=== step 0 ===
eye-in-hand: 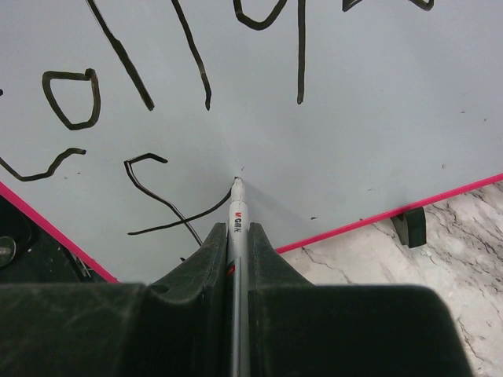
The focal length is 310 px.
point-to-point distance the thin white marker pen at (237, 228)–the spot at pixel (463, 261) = 18.9 cm
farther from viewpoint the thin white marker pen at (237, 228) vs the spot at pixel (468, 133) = The spot at pixel (468, 133)
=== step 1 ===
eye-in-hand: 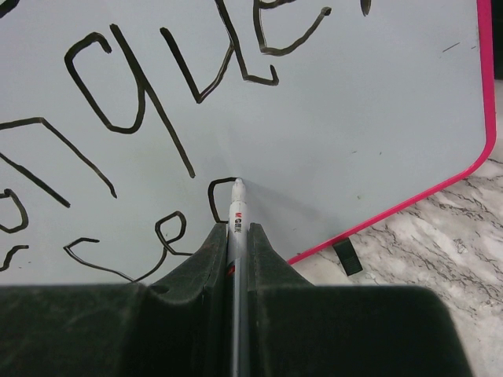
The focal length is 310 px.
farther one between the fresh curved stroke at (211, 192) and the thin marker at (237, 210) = The fresh curved stroke
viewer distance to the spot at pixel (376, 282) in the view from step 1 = 24.1 cm
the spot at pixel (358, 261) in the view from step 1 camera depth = 22.6 cm
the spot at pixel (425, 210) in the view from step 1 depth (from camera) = 23.9 cm
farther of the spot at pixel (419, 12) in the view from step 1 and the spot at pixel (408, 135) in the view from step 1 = The spot at pixel (408, 135) in the view from step 1
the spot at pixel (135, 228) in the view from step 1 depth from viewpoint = 19.9 cm
